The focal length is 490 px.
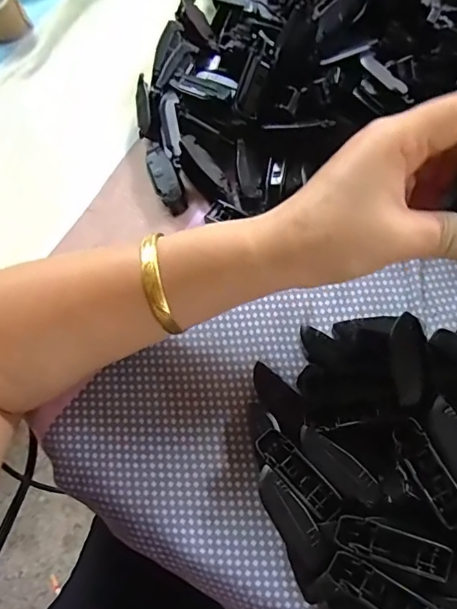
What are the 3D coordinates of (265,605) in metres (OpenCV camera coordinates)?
(0.020, 0.167, 0.253)

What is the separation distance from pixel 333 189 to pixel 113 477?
20.7 centimetres

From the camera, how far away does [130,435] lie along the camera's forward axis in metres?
0.298

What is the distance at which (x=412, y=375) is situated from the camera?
245mm

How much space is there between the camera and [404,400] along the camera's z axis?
244 millimetres

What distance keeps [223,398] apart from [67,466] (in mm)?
105

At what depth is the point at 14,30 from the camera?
1.434 ft

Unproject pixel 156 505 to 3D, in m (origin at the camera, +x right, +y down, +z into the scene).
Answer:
(-0.043, 0.119, 0.282)

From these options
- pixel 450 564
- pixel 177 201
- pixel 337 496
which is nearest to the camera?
pixel 450 564

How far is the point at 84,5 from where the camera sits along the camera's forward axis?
0.440m

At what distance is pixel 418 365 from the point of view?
0.247m

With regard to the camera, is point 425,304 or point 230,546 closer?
point 230,546

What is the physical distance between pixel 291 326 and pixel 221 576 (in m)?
0.154

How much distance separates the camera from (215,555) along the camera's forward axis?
266 mm

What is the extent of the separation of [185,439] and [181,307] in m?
0.090

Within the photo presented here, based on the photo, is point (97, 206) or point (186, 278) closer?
point (186, 278)

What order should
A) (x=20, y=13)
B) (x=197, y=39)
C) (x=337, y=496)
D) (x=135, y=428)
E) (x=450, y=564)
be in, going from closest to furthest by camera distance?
1. (x=450, y=564)
2. (x=337, y=496)
3. (x=135, y=428)
4. (x=197, y=39)
5. (x=20, y=13)

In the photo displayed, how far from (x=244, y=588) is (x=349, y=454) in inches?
3.82

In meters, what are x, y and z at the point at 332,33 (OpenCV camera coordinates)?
(0.073, -0.184, 0.354)

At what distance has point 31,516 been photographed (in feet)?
3.489

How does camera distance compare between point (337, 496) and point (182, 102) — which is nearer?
point (337, 496)

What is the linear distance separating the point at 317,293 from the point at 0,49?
13.12 inches

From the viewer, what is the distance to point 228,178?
13.99 inches
